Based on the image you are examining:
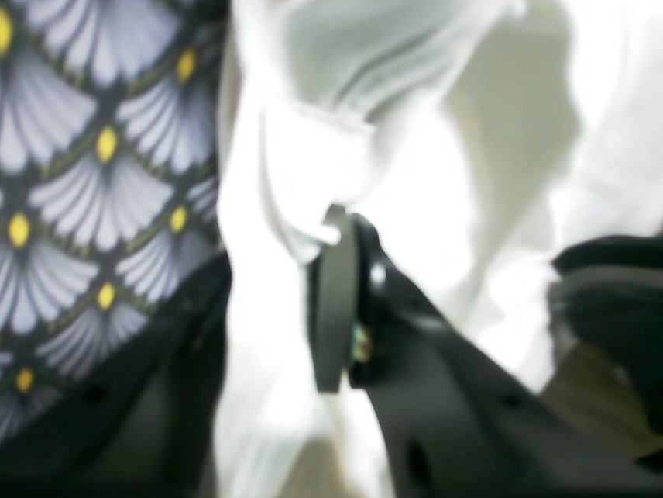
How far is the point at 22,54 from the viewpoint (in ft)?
0.267

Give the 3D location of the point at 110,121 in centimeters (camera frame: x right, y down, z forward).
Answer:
(-5.2, -3.0, 9.6)

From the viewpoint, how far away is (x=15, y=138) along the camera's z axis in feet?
0.279

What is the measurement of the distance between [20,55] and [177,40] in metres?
0.034

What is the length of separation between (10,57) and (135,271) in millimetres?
55

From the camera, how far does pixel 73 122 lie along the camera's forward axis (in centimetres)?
9.1

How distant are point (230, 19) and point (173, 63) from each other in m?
0.018

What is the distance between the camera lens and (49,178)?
0.091m

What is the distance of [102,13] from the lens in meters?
0.088

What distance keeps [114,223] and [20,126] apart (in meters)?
0.029

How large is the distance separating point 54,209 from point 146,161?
2.4 centimetres

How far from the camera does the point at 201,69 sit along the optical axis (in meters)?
0.104

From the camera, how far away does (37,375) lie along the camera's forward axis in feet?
0.334

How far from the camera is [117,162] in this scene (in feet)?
0.327

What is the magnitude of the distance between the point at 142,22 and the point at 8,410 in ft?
0.331

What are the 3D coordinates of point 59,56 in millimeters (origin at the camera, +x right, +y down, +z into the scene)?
(-57, -41, 85)

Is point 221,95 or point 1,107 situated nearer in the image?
point 1,107

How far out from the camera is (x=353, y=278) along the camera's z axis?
0.098m

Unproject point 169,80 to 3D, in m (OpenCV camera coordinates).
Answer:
(-0.040, -0.041, 0.102)
